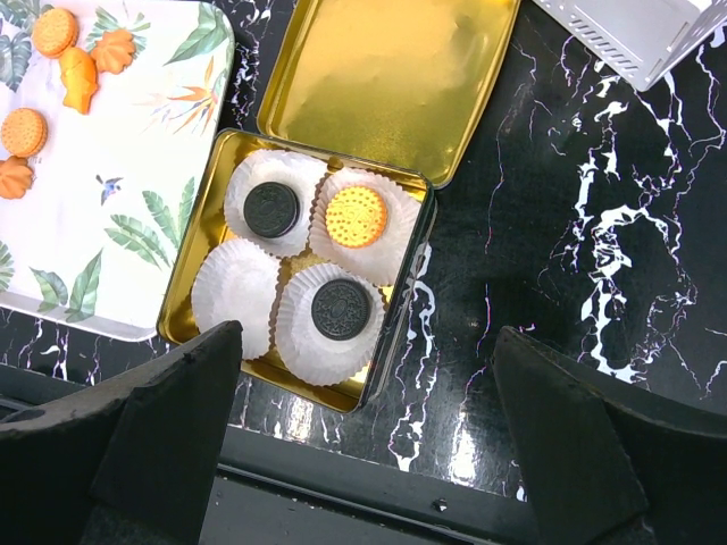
Is the orange cookie seen at <357, 209> beyond where the jaws end up after a 40cm advance along their pointing direction? Yes or no?

no

Which of the black cookie seen at <342, 305> and the tray seen at <379, 80> is closer to the fingertips?

the black cookie

Is the gold tin seen at <208, 232> less than 20cm from the gripper's fingertips? Yes or no?

no

What's the lateral misalignment of the orange cookie seen at <357, 209> relative to the jaws? Use centimeters.

0.6cm left

